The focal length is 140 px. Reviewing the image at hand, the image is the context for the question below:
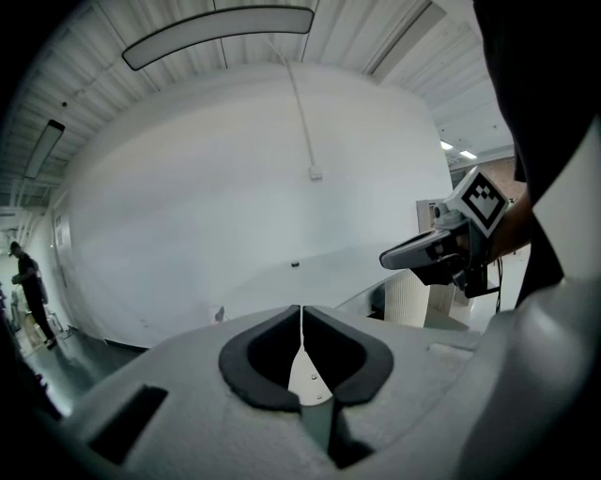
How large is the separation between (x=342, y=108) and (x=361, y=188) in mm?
779

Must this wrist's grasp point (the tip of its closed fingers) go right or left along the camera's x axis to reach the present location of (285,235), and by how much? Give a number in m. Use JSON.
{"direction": "left", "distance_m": 0.116}

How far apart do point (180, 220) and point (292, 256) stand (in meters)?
0.821

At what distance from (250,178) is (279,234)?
1.406 feet

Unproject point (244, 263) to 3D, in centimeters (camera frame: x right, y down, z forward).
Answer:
(-37.7, 17.8, 90.0)

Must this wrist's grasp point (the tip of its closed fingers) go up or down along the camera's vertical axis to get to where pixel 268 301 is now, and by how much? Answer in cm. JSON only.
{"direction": "down", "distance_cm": 18.9}

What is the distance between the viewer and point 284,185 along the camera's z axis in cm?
92.2

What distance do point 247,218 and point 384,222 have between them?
1073 millimetres

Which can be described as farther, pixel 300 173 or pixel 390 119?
pixel 390 119

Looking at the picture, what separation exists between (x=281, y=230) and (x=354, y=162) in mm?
785

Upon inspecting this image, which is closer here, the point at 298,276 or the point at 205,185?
the point at 298,276

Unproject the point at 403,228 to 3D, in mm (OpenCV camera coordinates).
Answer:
(940, -84, 1138)

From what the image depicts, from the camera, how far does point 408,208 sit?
1.146 metres

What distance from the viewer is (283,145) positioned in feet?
2.963

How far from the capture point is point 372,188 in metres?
1.053

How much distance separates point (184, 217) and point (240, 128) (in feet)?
2.442

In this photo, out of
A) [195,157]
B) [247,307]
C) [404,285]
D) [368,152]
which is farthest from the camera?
[368,152]

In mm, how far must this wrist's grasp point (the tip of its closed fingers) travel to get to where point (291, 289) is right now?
493

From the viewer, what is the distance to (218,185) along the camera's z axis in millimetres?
837

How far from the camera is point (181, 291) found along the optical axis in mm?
819

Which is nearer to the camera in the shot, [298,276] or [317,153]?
[298,276]

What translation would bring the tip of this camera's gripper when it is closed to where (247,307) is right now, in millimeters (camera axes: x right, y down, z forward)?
(-203, 205, 357)

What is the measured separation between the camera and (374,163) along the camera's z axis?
104.8cm

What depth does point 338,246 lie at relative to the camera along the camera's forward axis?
101.8cm

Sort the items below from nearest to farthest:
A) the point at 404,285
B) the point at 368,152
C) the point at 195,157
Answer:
the point at 404,285
the point at 195,157
the point at 368,152

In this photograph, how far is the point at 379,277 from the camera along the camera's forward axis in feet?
1.676

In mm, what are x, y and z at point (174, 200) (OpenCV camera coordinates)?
(-887, -261, 778)
